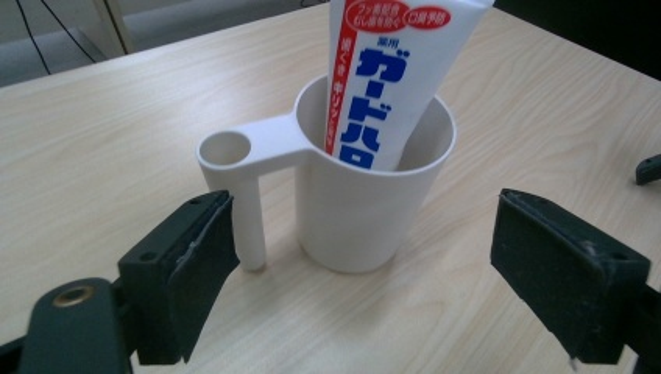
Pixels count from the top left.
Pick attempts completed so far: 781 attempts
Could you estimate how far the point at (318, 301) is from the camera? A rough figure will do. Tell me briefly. Maybe 198 mm.
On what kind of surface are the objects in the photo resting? They are resting on a light-coloured surface with a wood-grain pattern.
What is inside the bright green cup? The cup is white, not green; it holds a tube.
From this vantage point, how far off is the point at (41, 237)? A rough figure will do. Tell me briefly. 208 mm.
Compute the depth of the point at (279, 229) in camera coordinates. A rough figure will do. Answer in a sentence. I'd say 225 mm.
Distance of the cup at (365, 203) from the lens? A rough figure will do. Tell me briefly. Roughly 148 mm from the viewpoint.
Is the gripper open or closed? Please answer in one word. Open
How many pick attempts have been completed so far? 781 attempts
